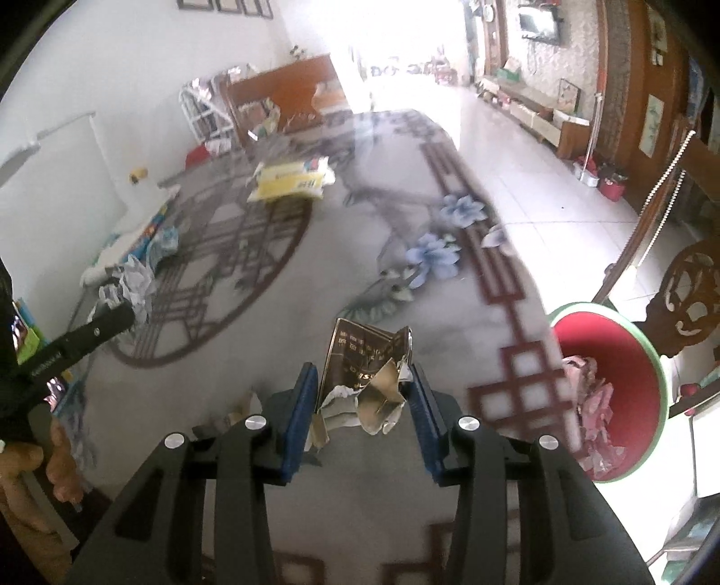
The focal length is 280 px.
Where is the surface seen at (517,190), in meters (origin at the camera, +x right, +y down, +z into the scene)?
(1.014, -0.738, 1.483)

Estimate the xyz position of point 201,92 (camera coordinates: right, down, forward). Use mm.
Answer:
(-685, -908, 772)

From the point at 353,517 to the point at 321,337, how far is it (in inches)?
6.04

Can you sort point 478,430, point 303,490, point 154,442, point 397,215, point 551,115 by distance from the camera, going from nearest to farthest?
point 478,430 < point 303,490 < point 154,442 < point 397,215 < point 551,115

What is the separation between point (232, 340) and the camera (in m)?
0.26

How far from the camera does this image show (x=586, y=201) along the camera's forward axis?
132.9 centimetres

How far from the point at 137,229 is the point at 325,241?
0.48 metres

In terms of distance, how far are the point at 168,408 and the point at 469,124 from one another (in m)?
3.07

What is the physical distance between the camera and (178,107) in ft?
2.48

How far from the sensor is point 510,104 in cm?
209.3

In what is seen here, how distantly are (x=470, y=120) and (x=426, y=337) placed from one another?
9.956 feet

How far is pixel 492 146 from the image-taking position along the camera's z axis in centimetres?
188.1

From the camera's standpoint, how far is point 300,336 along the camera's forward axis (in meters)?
0.25

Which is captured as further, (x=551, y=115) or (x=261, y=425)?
(x=551, y=115)

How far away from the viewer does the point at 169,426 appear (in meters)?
0.21

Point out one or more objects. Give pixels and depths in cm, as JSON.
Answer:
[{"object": "crushed brown-and-gold foil wrapper", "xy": [365, 365], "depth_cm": 12.1}]

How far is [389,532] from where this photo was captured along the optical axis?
0.459 ft

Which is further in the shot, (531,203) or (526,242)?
(531,203)
